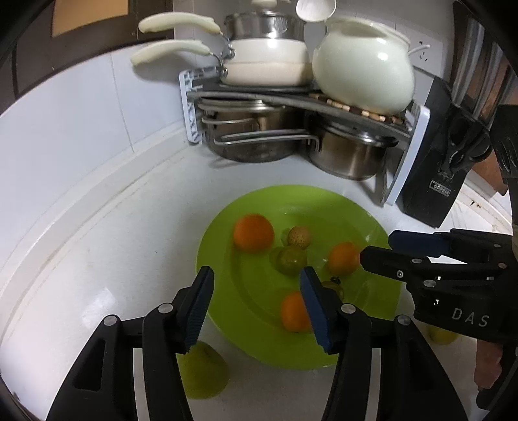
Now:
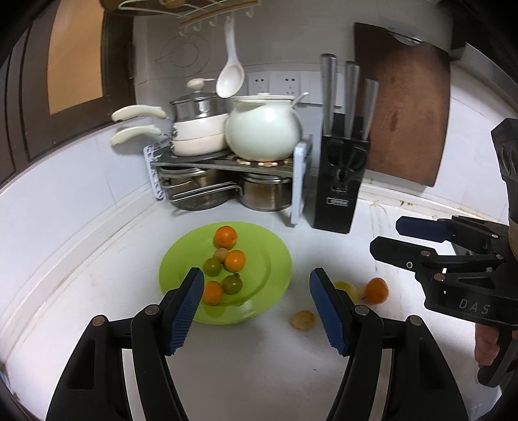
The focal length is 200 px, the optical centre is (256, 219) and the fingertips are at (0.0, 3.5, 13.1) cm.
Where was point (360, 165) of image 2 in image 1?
[480, 154]
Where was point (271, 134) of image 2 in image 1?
[383, 78]
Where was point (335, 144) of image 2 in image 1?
[466, 120]
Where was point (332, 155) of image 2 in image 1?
[454, 133]
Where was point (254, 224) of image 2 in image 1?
[338, 195]
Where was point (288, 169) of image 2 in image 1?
[400, 129]
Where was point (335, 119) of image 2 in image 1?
[467, 91]
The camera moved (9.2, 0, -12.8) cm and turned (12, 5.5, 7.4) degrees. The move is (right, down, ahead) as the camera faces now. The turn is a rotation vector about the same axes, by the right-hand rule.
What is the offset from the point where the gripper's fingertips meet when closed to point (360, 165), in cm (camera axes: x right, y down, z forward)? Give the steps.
In image 1: (480, 154)
Lens distortion: too large to triangulate
Depth ≈ 29.1 cm
Right of the camera ≈ 17.2 cm
Down from the camera ≈ -9.0 cm
Offset = (right, down, depth) − fingertips = (17.2, -9.0, 29.1) − (0.0, 3.5, 13.1) = (17.2, -12.5, 16.0) cm
Between the fingers? no
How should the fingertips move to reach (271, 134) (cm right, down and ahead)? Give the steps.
In image 1: (383, 78)
Lens distortion: too large to triangulate
Depth ≈ 32.2 cm
Right of the camera ≈ 2.6 cm
Down from the camera ≈ -14.6 cm
Offset = (right, down, depth) − fingertips = (2.6, -14.6, 32.2) − (0.0, 3.5, 13.1) = (2.6, -18.1, 19.1) cm
Between the fingers? no
